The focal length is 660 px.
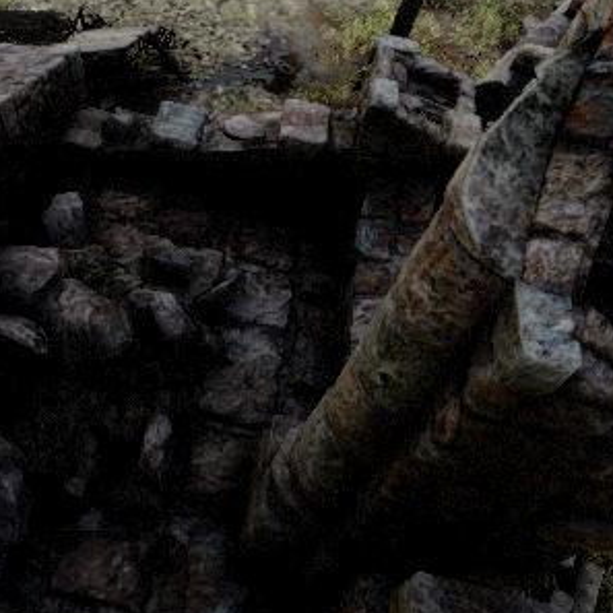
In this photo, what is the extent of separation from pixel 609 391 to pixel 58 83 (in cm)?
786

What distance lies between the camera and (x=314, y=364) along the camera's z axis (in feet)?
25.4

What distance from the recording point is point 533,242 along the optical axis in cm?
300

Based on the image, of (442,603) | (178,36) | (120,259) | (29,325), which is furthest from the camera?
(178,36)

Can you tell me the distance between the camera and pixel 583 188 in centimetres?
299

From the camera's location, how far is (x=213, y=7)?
1508 cm

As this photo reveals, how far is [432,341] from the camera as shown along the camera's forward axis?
11.4 feet

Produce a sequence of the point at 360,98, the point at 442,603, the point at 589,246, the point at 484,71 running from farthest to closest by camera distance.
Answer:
the point at 484,71 → the point at 360,98 → the point at 442,603 → the point at 589,246

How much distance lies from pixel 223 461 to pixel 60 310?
2294 millimetres

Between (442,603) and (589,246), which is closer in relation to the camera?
(589,246)

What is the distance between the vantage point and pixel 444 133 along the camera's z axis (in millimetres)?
7864

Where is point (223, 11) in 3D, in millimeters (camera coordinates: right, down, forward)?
(-1984, -6774, 15068)

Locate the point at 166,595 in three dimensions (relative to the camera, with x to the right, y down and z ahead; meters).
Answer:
(-1.30, 2.62, 5.84)

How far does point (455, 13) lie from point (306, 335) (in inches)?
490

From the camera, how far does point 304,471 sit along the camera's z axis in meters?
5.10

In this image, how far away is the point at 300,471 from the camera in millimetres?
5103

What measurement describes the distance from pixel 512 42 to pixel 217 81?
25.1ft

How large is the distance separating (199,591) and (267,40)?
12.2m

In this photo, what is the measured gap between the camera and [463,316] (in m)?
3.27

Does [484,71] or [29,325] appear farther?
[484,71]

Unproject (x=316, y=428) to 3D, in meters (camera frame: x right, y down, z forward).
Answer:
(0.04, 0.85, 4.72)

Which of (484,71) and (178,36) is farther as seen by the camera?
(484,71)

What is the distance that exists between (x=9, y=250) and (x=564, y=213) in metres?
6.01
